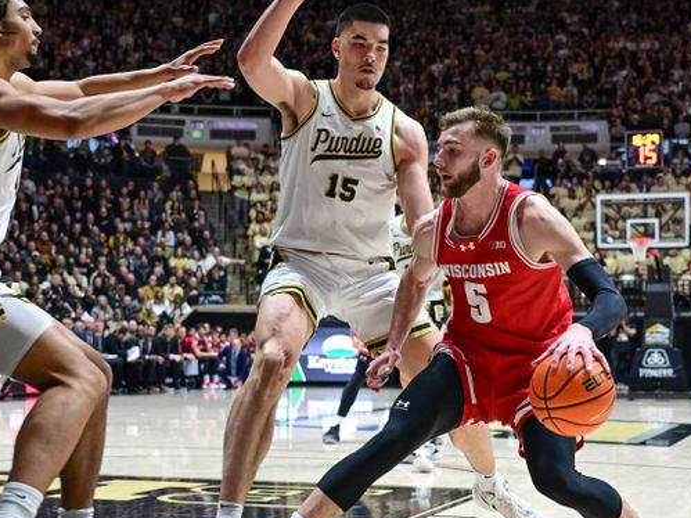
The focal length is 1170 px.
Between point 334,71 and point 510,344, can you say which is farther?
point 334,71

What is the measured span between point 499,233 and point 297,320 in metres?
1.12

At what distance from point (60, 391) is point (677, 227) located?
1957 centimetres

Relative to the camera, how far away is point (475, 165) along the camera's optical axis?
4.80 m

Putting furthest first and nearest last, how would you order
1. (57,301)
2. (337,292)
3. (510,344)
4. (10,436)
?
(57,301)
(10,436)
(337,292)
(510,344)

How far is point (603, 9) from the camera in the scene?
34.2 metres

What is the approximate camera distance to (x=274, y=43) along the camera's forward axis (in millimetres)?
5247

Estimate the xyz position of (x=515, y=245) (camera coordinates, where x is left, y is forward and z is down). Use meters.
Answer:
(-0.68, 4.71, -0.05)

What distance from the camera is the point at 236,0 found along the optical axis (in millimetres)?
34885

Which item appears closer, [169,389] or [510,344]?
[510,344]

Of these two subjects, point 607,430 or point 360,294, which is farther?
point 607,430

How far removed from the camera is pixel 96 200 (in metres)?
25.4

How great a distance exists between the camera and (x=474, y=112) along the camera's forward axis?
4847 mm

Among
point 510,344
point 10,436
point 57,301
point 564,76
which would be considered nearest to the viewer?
point 510,344

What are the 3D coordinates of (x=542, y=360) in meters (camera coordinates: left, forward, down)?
(-0.71, 4.22, 0.37)

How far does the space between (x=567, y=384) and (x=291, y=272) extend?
73.7 inches

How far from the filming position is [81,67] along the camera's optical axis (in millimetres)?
31085

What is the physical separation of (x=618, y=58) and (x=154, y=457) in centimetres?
2578

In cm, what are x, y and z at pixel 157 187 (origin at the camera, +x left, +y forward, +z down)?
(431, 2689, -163)

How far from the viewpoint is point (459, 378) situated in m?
4.83

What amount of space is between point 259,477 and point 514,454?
2635 millimetres

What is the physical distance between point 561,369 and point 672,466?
5.21 meters

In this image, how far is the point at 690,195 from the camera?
23.3 metres
